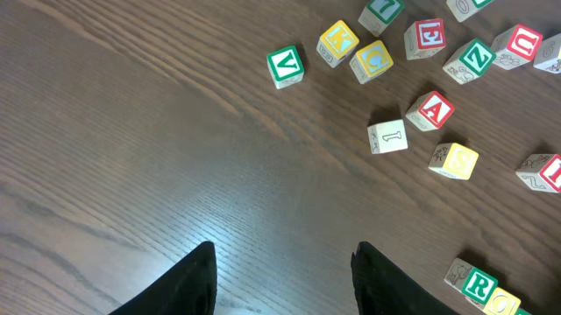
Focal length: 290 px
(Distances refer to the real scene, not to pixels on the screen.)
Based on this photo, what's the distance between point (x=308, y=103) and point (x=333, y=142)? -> 5.1 cm
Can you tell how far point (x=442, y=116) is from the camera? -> 28.8 cm
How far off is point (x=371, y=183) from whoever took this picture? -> 31.7 cm
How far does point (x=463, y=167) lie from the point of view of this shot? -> 28.7 cm
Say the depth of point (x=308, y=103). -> 31.7 cm
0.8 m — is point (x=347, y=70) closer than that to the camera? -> yes
